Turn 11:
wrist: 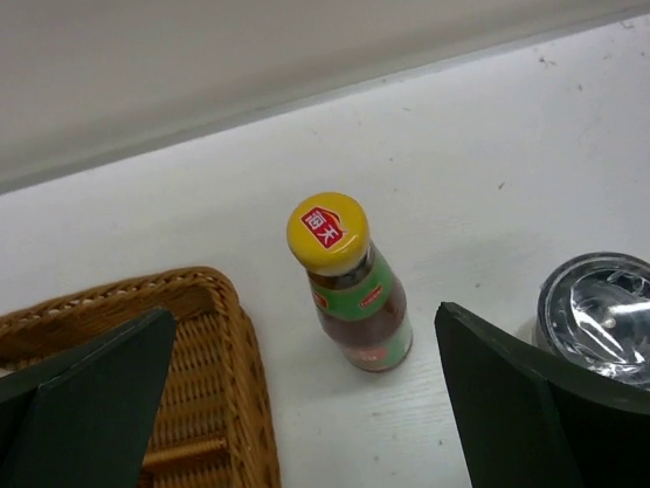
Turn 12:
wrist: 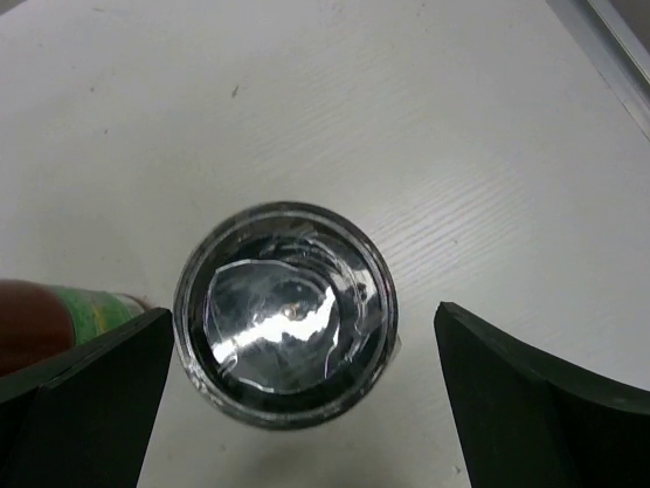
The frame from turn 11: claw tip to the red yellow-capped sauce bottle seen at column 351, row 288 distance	5.7 cm.
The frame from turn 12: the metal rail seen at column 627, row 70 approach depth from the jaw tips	16.8 cm.
